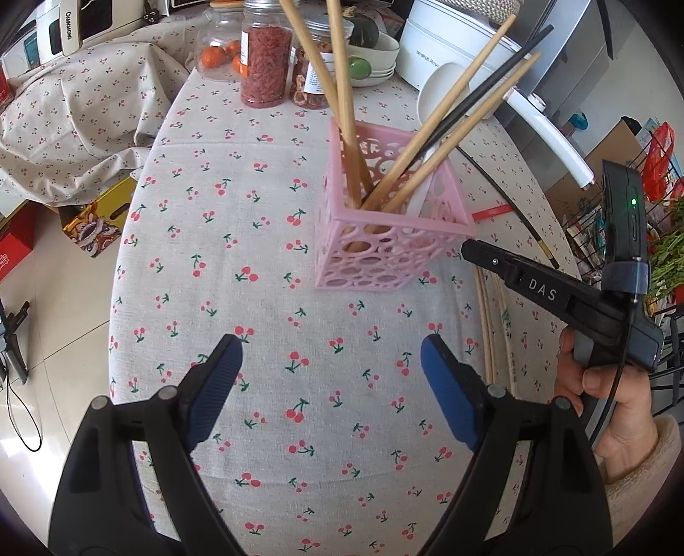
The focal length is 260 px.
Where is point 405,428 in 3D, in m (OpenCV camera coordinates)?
(0.056, 0.120, 0.165)

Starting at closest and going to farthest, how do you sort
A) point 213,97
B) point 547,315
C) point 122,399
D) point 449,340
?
point 122,399
point 449,340
point 547,315
point 213,97

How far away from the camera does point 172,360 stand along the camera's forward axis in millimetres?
155

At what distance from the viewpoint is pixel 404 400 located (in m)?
0.174

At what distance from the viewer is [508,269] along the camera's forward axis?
136mm

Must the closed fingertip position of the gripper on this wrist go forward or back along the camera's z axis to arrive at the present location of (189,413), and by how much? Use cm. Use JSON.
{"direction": "back", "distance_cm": 6.9}

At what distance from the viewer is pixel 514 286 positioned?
0.404 ft

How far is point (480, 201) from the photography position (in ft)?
0.922

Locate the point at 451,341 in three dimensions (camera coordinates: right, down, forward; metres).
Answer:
(0.102, 0.061, 0.200)

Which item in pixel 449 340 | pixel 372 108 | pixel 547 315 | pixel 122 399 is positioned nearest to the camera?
pixel 122 399

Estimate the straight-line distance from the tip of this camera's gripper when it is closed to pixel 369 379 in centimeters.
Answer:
7.1

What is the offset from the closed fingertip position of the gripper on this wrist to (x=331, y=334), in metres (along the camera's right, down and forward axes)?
(0.001, 0.012, 0.056)

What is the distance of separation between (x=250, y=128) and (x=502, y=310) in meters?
0.328

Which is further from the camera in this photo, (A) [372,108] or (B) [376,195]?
(A) [372,108]

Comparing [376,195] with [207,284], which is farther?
[207,284]

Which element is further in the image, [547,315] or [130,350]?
[547,315]

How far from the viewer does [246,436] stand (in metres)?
0.145

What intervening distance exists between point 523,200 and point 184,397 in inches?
17.36

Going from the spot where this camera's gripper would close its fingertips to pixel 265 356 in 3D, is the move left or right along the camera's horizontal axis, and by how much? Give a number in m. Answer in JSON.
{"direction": "left", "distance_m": 0.045}

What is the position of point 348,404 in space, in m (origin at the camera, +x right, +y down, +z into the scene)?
(0.013, 0.095, 0.167)

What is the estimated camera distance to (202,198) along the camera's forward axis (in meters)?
0.208

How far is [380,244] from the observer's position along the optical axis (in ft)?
0.454

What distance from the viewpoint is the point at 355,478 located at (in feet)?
0.470

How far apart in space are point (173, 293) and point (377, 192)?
0.162 meters

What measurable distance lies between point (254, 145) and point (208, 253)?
0.126 m

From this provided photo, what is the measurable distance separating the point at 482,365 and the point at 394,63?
0.411 meters

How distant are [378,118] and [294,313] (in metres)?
0.271
